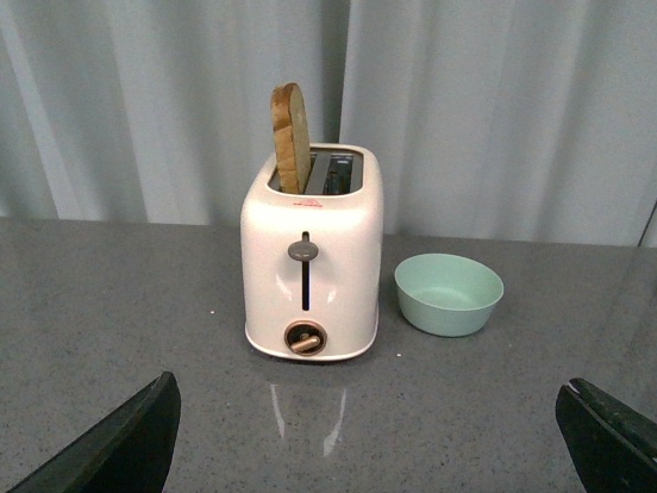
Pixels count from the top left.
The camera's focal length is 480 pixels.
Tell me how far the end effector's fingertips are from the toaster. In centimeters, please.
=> 28.9
